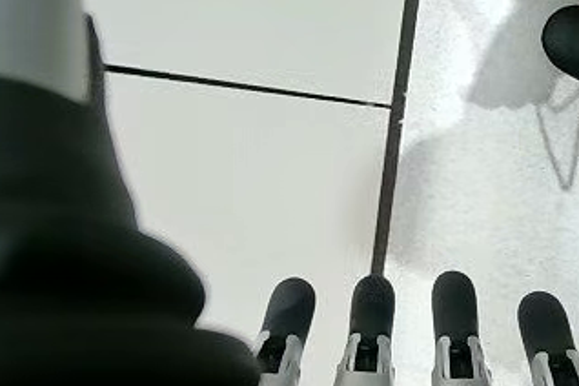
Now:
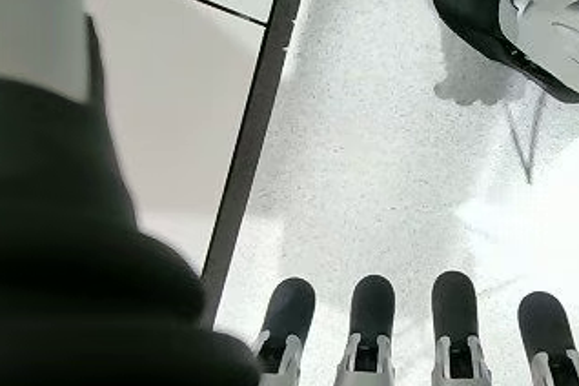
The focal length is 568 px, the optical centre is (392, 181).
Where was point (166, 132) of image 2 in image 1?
[326, 226]
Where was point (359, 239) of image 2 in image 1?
[505, 295]
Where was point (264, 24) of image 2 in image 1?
[389, 106]
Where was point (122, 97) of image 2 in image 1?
[294, 205]
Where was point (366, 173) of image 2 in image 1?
[501, 228]
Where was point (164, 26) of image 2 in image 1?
[318, 132]
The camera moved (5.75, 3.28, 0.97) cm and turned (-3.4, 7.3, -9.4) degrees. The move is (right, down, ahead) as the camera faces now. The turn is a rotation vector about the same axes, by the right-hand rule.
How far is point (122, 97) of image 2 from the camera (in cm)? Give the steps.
Match in image 1: (294, 205)
Lens distortion: too large to triangulate
Estimated depth ≈ 38.2 cm
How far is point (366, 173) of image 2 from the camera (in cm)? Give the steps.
Match in image 1: (501, 228)
Lens distortion: small
With the camera's turn undone = (501, 228) rotated by (3.4, -7.3, 9.4) degrees = (421, 205)
Parallax in x = 421 - 366 = 55 px
Pixels from centre = 421 - 392 = 29 px
Depth = (focal length * move right - pixels from centre * move ahead) / parallax = (568 * 5.75 - 29 * 0.97) / 55 = (3266 - 28.13) / 55 = 3237.87 / 55 = 58.9 cm
